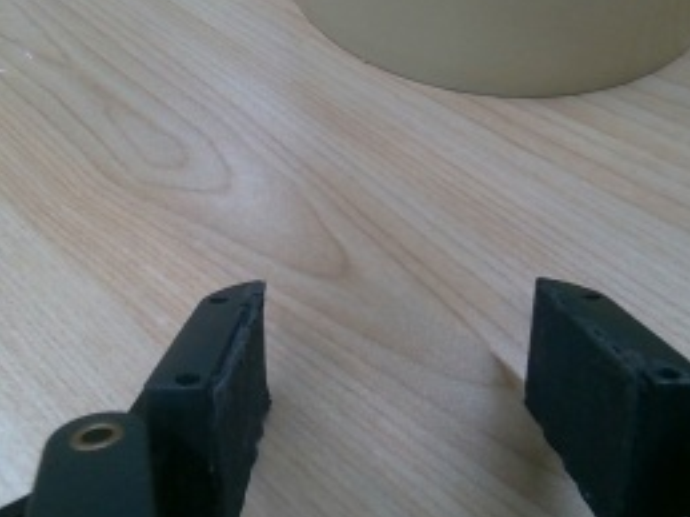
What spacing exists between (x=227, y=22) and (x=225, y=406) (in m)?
0.138

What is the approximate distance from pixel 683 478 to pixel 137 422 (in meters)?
0.062

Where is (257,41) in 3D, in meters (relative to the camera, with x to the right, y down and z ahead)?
(-0.025, -0.062, 0.168)

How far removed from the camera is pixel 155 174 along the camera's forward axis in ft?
0.459

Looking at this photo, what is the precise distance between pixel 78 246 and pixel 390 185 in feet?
0.235

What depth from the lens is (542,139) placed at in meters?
0.145

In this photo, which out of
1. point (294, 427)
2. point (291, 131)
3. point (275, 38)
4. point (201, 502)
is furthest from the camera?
point (275, 38)

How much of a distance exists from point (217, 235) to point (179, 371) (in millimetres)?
67

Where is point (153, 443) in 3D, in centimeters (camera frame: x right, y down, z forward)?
(-2.1, 2.1, 6.3)

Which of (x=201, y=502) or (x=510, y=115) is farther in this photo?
(x=510, y=115)

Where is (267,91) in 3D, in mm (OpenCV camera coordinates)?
(-20, -44, 155)

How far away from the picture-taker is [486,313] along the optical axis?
11.8cm

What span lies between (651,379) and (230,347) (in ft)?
0.163

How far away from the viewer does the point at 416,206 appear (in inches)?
5.25

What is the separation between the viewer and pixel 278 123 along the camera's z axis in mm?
149

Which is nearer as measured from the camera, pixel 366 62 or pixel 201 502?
pixel 201 502

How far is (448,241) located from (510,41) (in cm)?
5.1

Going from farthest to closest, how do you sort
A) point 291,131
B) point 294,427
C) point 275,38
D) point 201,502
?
point 275,38, point 291,131, point 294,427, point 201,502

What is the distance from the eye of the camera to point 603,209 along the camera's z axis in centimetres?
13.2

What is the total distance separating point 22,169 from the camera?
5.55 inches

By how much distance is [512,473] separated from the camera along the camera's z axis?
10.0cm

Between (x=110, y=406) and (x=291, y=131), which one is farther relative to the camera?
(x=291, y=131)

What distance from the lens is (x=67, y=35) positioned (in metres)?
0.170
